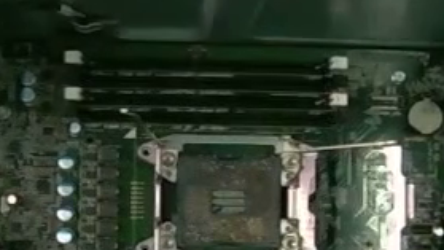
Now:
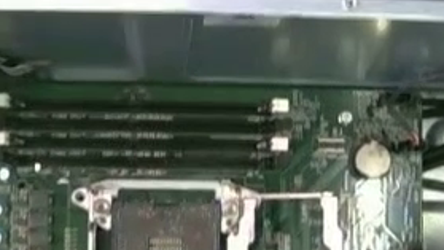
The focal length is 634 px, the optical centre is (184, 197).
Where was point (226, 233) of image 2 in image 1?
[286, 186]
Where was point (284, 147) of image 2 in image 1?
[343, 102]
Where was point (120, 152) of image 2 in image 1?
[184, 108]
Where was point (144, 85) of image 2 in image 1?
[205, 45]
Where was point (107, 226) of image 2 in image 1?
[173, 179]
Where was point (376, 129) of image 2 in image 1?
[428, 88]
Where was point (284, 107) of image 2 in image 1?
[342, 64]
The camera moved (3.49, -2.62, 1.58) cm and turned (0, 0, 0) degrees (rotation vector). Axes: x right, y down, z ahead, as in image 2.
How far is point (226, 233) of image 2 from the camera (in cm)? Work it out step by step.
Same point in image 1: (286, 186)
Lens distortion: small
Without the rotation = (286, 186) rotated by (0, 0, 0) degrees = (286, 186)
Parallax in x = 286 - 226 = 60 px
Pixels from centre = 286 - 184 = 102 px
Depth = (focal length * move right - pixels from centre * move ahead) / parallax = (634 * 3.49 - 102 * 1.58) / 60 = (2212.66 - 161.16) / 60 = 2051.5 / 60 = 34.2 cm
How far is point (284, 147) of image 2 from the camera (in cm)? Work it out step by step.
Same point in image 1: (343, 102)
Lens distortion: small
Without the rotation = (343, 102) rotated by (0, 0, 0) degrees = (343, 102)
Parallax in x = 343 - 284 = 59 px
Pixels from centre = 343 - 184 = 159 px
Depth = (focal length * move right - pixels from centre * move ahead) / parallax = (634 * 3.49 - 159 * 1.58) / 59 = (2212.66 - 251.22) / 59 = 1961.44 / 59 = 33.2 cm
